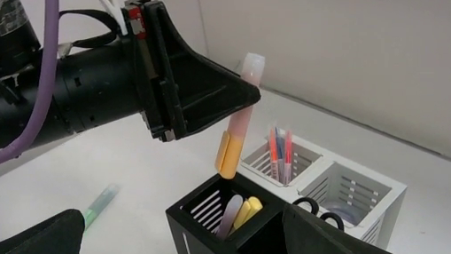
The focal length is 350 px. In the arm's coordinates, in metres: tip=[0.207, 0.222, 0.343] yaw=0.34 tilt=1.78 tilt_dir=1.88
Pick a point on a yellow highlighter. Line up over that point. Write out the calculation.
Yellow highlighter: at (251, 207)
Going straight down, the gripper lands: below the image
Gap right in the image: about 0.044 m
Gap up in the image: about 0.189 m
Image right, in the arm's axes = (cos(yaw), sin(yaw)) = (cos(0.34), sin(0.34)) = (0.943, 0.333)
Image up, in the arm's axes = (-sin(yaw), cos(yaw)) = (-0.333, 0.943)
Move = gap right * image right + gap up * image up = 0.044 * (0.943, 0.333) + 0.189 * (-0.333, 0.943) = (-0.021, 0.193) m
New position = tip + move = (0.207, 0.222) + (-0.021, 0.193) = (0.186, 0.415) m
Length of the move = sqrt((-0.021)^2 + 0.193^2) = 0.194 m
Lined up already (within 0.02 m)? 0.194 >= 0.02, so no
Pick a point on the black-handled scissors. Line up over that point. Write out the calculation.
Black-handled scissors: at (304, 198)
Going straight down, the gripper lands: below the image
Gap right in the image: about 0.098 m
Gap up in the image: about 0.166 m
Image right, in the arm's axes = (cos(yaw), sin(yaw)) = (cos(0.34), sin(0.34)) = (0.943, 0.333)
Image up, in the arm's axes = (-sin(yaw), cos(yaw)) = (-0.333, 0.943)
Move = gap right * image right + gap up * image up = 0.098 * (0.943, 0.333) + 0.166 * (-0.333, 0.943) = (0.037, 0.189) m
New position = tip + move = (0.207, 0.222) + (0.037, 0.189) = (0.244, 0.411) m
Length of the move = sqrt(0.037^2 + 0.189^2) = 0.193 m
Lined up already (within 0.02 m)? 0.193 >= 0.02, so no
